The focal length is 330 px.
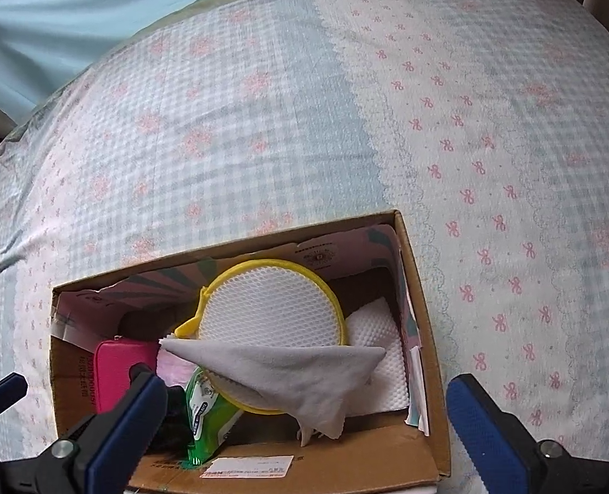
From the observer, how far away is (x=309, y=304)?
0.220m

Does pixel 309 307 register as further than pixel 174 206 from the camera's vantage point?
No

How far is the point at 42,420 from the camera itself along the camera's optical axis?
32.9 centimetres

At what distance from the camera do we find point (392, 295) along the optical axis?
0.895 ft

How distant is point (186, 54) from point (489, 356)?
1.957 ft

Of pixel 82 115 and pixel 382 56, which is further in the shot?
pixel 82 115

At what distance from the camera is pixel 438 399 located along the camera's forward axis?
0.534 ft

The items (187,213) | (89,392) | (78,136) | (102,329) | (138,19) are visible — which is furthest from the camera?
(138,19)

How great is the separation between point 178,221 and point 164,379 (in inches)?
7.02

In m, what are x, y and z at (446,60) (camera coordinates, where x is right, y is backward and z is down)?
(0.179, -0.349, -0.243)

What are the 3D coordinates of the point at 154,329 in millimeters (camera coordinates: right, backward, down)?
(-158, -317, 84)

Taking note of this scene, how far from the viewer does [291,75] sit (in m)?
0.393

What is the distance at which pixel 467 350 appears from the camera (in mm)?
252

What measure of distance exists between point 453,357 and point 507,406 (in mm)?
70

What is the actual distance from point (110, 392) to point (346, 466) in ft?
0.722

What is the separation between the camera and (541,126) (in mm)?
294

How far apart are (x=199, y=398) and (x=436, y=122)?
1.157 ft

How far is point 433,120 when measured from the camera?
1.073 feet

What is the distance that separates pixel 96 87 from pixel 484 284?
0.742 meters

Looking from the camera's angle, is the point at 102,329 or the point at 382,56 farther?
the point at 382,56

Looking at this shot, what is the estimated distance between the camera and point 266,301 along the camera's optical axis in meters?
0.219

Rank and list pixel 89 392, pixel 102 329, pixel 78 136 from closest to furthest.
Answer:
pixel 89 392 < pixel 102 329 < pixel 78 136

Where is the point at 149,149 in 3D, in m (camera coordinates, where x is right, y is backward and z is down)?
(-0.213, -0.415, -0.140)
